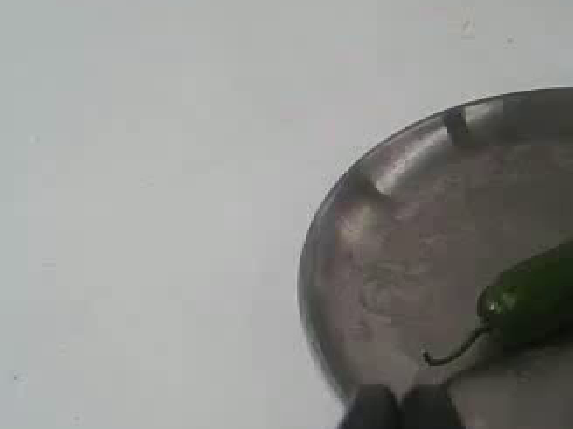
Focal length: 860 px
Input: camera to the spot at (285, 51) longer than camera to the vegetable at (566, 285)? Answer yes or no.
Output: Yes
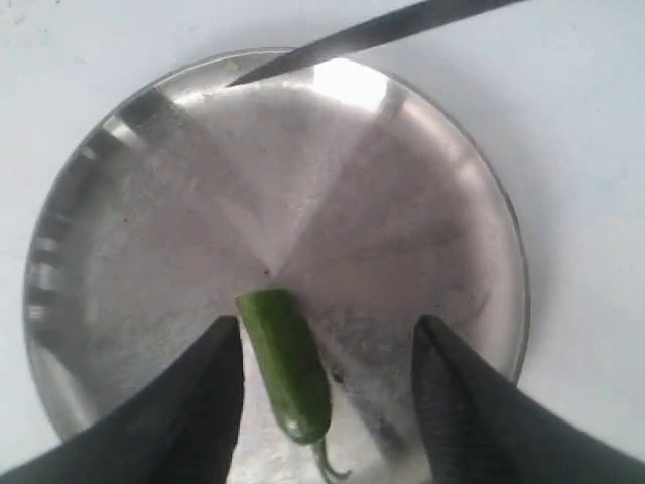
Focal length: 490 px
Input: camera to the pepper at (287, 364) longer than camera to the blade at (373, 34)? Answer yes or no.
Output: No
